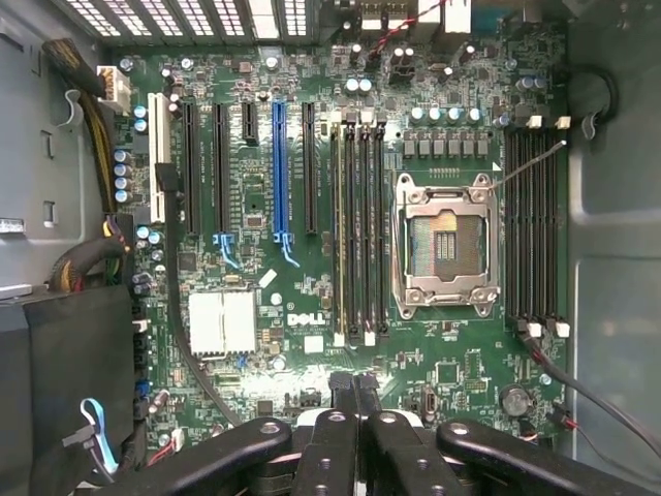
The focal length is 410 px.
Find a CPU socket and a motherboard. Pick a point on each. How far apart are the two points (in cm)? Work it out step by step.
CPU socket: pixel (444, 231), depth ~ 29.1 cm
Motherboard: pixel (356, 240), depth ~ 28.9 cm
Difference in the image plane ~ 6.3 cm
Depth difference = 29.1 - 28.9 = 0.2 cm
Total distance = sqrt(difference in the image plane**2 + depth difference**2) = sqrt(6.3**2 + 0.2**2) = 6.3 cm
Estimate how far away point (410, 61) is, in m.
0.29
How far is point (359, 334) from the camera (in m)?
0.28
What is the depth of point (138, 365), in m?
0.28
